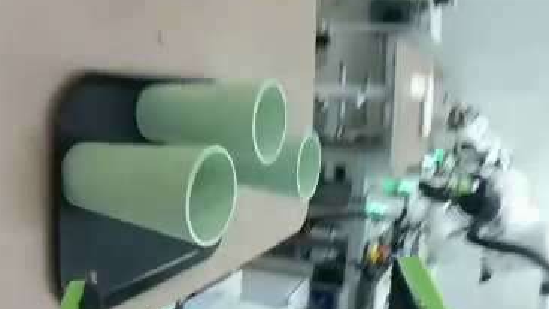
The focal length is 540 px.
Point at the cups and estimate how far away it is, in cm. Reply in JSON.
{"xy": [200, 158], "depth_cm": 44.7}
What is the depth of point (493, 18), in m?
4.659
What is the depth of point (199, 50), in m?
0.745
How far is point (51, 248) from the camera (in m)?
0.502
